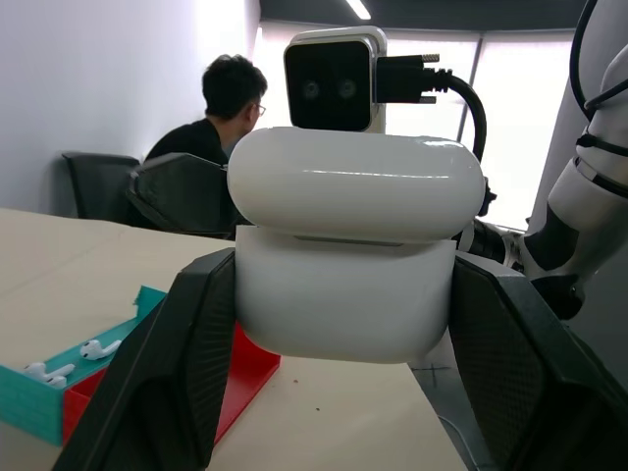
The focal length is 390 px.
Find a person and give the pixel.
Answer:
(221, 118)

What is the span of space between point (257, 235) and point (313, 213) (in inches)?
0.67

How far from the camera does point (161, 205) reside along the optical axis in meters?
0.110

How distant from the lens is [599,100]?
268 millimetres

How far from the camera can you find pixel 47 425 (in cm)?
21.8

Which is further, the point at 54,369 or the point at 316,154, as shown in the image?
the point at 54,369

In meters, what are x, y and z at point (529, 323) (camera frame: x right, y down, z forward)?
(0.036, 0.014, 0.063)

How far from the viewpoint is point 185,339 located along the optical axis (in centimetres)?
6.2

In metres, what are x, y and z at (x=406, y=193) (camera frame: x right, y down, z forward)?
(0.018, -0.009, 0.076)

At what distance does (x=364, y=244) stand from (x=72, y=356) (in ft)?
0.995

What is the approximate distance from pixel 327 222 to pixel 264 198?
13 millimetres

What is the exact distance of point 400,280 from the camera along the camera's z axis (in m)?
0.084

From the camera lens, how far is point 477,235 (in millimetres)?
275

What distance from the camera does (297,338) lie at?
0.087 metres

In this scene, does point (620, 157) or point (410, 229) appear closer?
point (410, 229)

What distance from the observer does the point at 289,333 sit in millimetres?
87

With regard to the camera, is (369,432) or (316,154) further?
(369,432)

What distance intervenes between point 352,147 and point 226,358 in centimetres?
5.2
